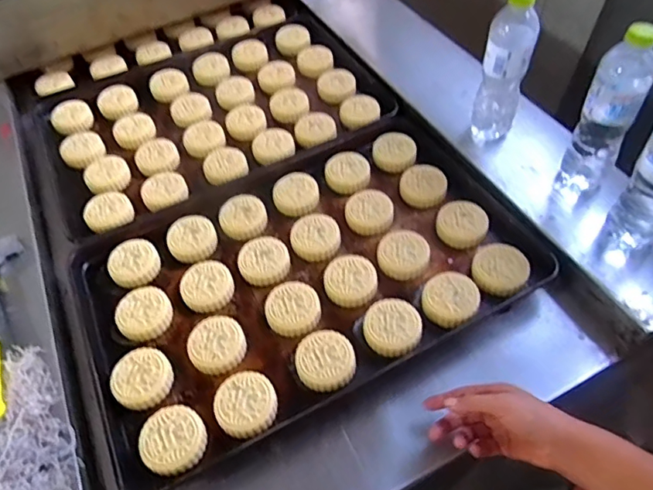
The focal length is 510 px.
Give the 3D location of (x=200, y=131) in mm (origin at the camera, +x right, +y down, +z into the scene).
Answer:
(-226, -202, 905)

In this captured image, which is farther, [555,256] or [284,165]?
[284,165]

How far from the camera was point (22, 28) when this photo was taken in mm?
938

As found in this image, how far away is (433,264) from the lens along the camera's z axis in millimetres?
718

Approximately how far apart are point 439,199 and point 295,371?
1.137 feet

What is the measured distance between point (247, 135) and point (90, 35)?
0.40m

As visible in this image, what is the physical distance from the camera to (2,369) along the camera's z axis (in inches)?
23.47

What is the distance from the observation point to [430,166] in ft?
2.66

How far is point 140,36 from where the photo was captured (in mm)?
1110

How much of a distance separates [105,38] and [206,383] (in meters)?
0.76

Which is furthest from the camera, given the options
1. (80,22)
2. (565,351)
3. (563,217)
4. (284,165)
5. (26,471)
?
(80,22)

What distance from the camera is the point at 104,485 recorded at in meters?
0.60

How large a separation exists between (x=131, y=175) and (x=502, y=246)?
0.62m

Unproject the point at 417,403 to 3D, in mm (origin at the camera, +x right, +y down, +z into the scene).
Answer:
(112, 196, 626)

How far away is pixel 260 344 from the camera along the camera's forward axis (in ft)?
2.18

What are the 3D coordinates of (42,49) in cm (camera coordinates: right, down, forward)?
(-55.2, -37.9, 98.6)

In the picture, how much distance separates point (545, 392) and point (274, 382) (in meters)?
0.34

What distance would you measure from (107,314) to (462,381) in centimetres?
48.8

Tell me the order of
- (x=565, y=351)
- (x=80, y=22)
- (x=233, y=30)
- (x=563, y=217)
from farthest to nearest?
(x=233, y=30)
(x=80, y=22)
(x=563, y=217)
(x=565, y=351)

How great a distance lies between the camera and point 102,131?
95.2 centimetres

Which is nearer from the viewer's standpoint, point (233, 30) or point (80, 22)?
point (80, 22)

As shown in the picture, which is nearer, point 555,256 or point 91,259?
point 555,256

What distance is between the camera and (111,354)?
0.66 metres
